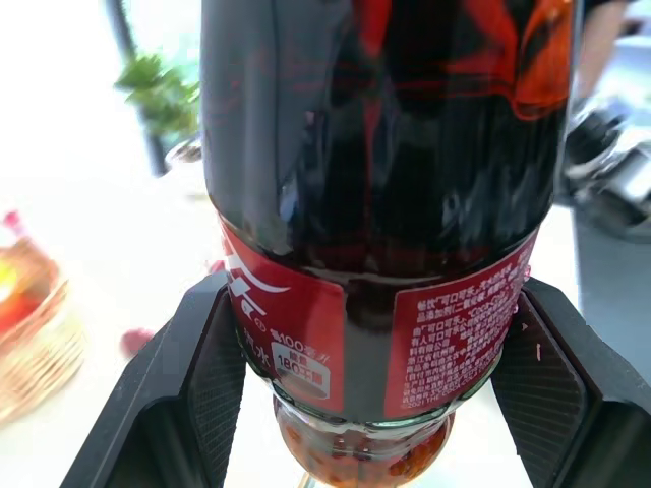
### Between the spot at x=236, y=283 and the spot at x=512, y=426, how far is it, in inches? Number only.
2.3

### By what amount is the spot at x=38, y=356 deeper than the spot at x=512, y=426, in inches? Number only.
13.1

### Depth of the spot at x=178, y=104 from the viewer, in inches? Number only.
26.3

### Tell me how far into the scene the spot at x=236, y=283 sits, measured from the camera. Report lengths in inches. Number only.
2.6

